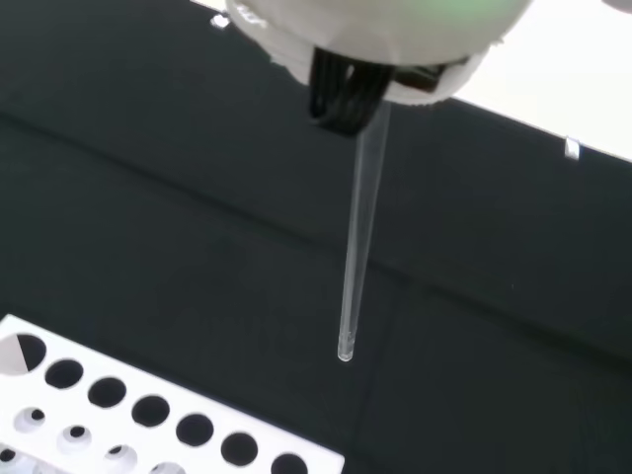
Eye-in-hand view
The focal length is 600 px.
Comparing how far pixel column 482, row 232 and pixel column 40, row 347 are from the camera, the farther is pixel column 482, row 232.
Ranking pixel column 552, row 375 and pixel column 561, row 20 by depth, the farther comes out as pixel column 561, row 20.
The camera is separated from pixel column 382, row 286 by 591 mm.
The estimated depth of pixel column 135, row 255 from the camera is 555 mm.
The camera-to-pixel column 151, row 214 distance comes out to 591 mm.
